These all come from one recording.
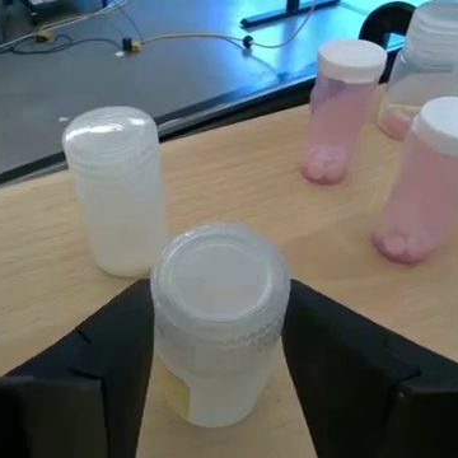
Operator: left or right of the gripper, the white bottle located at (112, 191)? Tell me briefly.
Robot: Going by the photo, left.
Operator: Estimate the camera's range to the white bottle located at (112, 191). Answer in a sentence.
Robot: It's about 138 millimeters away.
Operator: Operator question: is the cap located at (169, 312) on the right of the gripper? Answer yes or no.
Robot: no
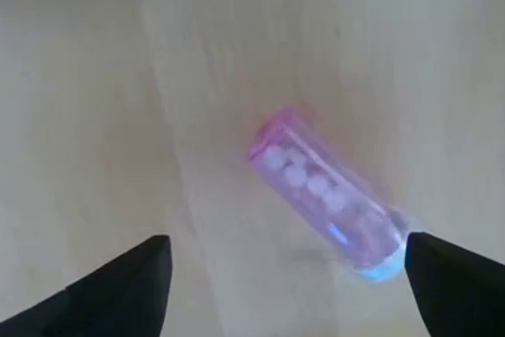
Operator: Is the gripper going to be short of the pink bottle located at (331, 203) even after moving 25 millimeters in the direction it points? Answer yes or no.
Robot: yes
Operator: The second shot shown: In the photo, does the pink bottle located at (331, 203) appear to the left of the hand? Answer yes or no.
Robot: no
